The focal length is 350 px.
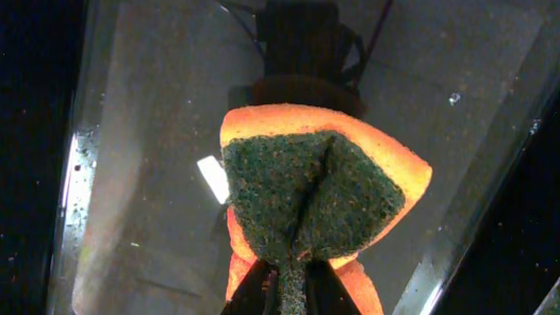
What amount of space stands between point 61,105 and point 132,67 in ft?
0.105

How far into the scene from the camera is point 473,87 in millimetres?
127

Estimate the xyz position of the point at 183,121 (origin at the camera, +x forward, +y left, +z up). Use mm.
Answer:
(138, 38, 14)

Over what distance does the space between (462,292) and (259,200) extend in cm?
11.3

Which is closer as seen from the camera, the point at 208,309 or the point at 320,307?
the point at 320,307

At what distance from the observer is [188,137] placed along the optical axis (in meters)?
0.140

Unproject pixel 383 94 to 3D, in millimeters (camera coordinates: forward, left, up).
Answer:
(130, -40, 24)

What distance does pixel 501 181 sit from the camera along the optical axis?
0.457 ft

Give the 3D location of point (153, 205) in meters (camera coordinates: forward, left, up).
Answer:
(0.152, 0.055, -0.021)

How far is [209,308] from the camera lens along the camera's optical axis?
17.1 cm

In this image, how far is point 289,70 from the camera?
129 millimetres

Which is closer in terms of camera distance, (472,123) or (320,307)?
(320,307)

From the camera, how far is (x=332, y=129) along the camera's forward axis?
3.57 inches

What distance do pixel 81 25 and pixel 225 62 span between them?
0.176 ft

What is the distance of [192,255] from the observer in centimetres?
16.0

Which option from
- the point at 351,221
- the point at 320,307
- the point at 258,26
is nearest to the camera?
the point at 320,307

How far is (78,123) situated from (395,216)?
4.94 inches

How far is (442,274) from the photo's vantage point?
15.5 cm

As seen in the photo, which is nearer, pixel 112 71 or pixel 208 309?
pixel 112 71

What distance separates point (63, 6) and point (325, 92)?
98mm

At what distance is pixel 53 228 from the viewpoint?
0.510 ft

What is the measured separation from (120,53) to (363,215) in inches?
4.16

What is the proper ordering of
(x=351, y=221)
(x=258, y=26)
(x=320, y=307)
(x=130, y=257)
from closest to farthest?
(x=320, y=307) < (x=351, y=221) < (x=258, y=26) < (x=130, y=257)
